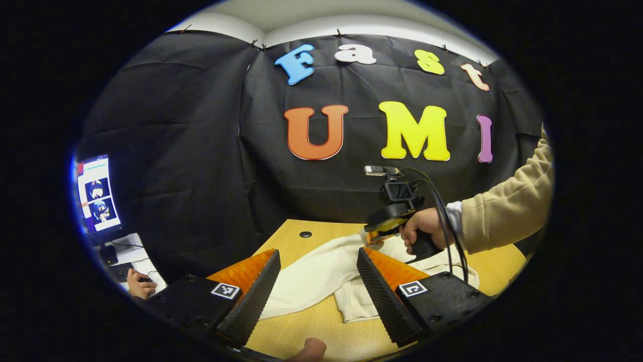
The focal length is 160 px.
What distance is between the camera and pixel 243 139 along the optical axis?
2.451 ft

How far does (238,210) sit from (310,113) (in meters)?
0.68

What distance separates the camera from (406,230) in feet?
0.82

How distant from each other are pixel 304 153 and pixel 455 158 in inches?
29.16

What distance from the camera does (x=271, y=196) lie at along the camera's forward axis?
2.752 ft

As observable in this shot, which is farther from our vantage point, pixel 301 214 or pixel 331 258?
pixel 301 214

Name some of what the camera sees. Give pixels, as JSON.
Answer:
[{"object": "monitor", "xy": [95, 198]}]

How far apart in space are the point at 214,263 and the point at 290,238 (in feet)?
1.89

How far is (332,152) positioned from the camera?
2.304ft

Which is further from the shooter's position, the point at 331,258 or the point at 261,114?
the point at 261,114

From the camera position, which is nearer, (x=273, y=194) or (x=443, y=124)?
(x=443, y=124)

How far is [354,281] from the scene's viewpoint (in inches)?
13.33

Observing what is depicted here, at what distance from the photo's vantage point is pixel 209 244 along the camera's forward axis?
0.68 metres

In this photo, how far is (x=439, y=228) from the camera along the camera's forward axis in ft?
0.61

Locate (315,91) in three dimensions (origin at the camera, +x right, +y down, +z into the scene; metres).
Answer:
(-0.023, -0.532, 0.677)

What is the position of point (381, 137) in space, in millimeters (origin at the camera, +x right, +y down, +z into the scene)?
(267, -234, 632)

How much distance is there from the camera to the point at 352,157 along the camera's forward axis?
2.247ft

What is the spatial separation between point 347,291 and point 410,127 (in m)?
0.72
